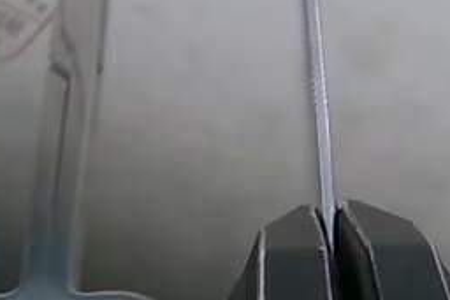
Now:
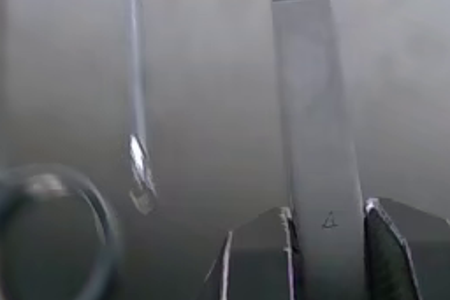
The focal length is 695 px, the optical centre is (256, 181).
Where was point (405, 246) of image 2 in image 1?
on the gripper
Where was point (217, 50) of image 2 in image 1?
[314, 187]
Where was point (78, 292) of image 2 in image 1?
out of view
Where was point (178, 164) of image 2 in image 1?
out of view
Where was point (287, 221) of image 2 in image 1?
on the gripper
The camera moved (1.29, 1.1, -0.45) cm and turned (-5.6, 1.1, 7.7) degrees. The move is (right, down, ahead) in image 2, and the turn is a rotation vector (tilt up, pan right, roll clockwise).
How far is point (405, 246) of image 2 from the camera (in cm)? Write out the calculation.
Match in image 1: it moves with the camera, so can't triangulate
Estimated depth ≈ 8.1 cm
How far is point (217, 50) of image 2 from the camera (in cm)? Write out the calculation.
Match in image 1: (314, 187)
Lens distortion: small
Corrected for the turn = (314, 187) rotated by (5.6, -1.1, -7.7) degrees = (297, 112)
Disparity in x = 297 - 217 = 80 px
Pixels from centre = 297 - 256 = 41 px
Depth = (focal length × move right - pixels from centre × move ahead) / disparity = (695 × 1.29 - 41 × (-0.45)) / 80 = (896.55 - (-18.45)) / 80 = 915 / 80 = 11.4 cm
